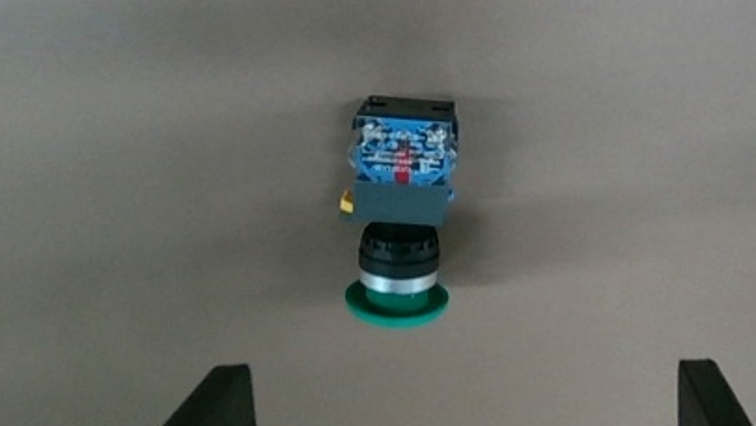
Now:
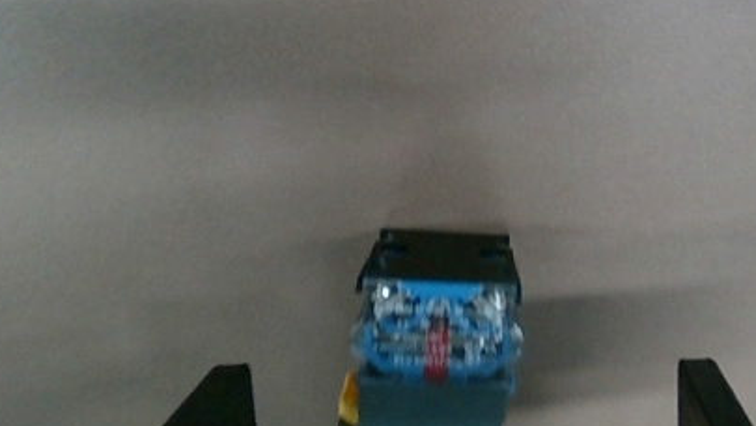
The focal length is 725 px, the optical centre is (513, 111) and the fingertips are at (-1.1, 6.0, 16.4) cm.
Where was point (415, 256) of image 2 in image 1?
[390, 108]
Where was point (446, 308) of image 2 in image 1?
[408, 136]
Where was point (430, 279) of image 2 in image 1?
[398, 118]
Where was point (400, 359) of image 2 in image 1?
[379, 168]
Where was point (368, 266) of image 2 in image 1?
[359, 111]
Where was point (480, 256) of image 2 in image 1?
[432, 110]
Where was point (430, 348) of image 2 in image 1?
[398, 161]
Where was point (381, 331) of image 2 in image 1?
[367, 150]
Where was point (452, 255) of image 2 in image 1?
[415, 108]
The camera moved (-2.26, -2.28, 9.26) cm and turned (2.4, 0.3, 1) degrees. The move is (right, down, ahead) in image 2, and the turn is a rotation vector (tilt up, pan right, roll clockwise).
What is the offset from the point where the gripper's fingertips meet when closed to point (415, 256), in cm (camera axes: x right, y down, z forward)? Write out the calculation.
Match in image 1: (390, 108)
Lens distortion: small
Corrected for the turn = (390, 108) rotated by (-2.4, -0.3, -1) degrees = (386, 141)
Disparity in y = 141 - 256 = -115 px
Pixels from centre = 141 - 111 = 30 px
Depth = (focal length * move down - pixels from centre * move ahead) / disparity = (725 * (-2.28) - 30 * 9.26) / (-115) = (-1653 - 277.8) / (-115) = -1930.8 / (-115) = 16.8 cm
Right of the camera = (x - centre x) * depth / focal length = (415 - 513) * 16.8 / 725 = -2.3 cm
Down from the camera = (y - centre y) * depth / focal length = (256 - 111) * 16.8 / 725 = 3.4 cm
Offset = (right, down, depth) - fingertips = (-2.3, 3.4, 16.8) - (-1.1, 6.0, 16.4) = (-1.2, -2.6, 0.4) cm
Is that point where the fingertips would close? no
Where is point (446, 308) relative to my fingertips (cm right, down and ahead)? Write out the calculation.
Match in image 1: (408, 136)
Lens distortion: small
Corrected for the turn = (408, 136) rotated by (-2.4, -0.3, -1) degrees = (405, 168)
Disparity in y = 168 - 308 = -140 px
Pixels from centre = 168 - 111 = 57 px
Depth = (focal length * move down - pixels from centre * move ahead) / disparity = (725 * (-2.28) - 57 * 9.26) / (-140) = (-1653 - 527.82) / (-140) = -2180.82 / (-140) = 15.6 cm
Right of the camera = (x - centre x) * depth / focal length = (446 - 513) * 15.6 / 725 = -1.4 cm
Down from the camera = (y - centre y) * depth / focal length = (308 - 111) * 15.6 / 725 = 4.2 cm
Offset = (right, down, depth) - fingertips = (-1.4, 4.2, 15.6) - (-1.1, 6.0, 16.4) = (-0.3, -1.8, -0.8) cm
Is that point where the fingertips would close? maybe
